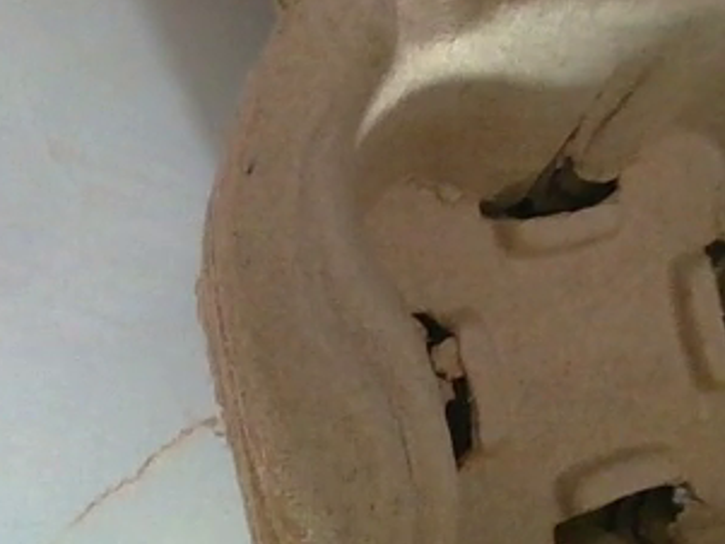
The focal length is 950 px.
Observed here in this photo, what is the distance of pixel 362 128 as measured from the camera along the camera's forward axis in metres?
0.103

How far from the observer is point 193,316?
0.161 meters

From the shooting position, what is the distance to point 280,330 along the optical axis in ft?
0.340

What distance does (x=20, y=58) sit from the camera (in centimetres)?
16.0

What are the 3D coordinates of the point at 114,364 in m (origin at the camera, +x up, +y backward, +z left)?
(-0.015, -0.158, 0.041)

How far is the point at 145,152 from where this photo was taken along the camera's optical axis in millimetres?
163

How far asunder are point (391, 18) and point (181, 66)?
2.31 inches

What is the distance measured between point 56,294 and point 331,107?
70mm

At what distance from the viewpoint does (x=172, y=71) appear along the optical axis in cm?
16.5

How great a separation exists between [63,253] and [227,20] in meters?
0.050

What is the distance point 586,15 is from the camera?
0.123 metres

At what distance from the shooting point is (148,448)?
0.519ft

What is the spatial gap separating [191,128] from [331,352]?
7.4cm

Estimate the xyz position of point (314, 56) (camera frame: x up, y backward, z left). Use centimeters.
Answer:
(2.6, -11.4, 0.6)

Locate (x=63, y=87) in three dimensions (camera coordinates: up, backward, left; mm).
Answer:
(31, -161, 50)

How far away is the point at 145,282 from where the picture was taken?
0.161m

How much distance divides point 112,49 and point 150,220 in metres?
0.030
